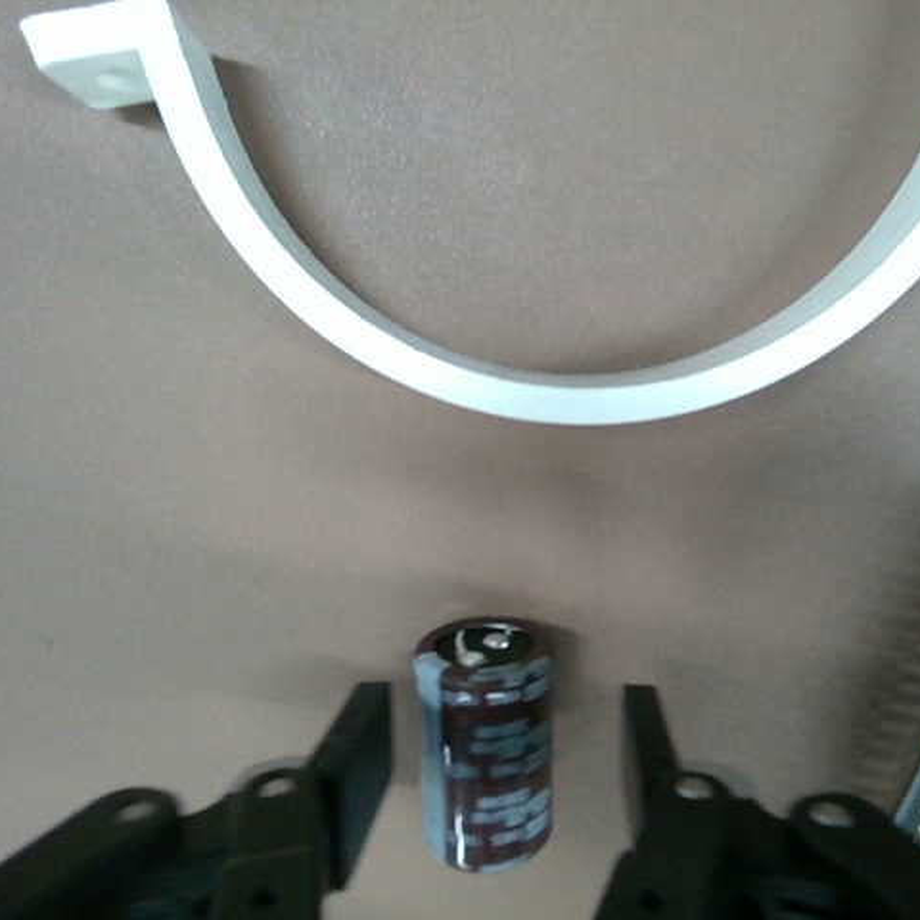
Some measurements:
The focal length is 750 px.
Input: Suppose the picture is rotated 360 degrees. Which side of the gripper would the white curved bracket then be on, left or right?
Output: Left
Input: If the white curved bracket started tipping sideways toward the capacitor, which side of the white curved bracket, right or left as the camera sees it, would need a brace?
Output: Right
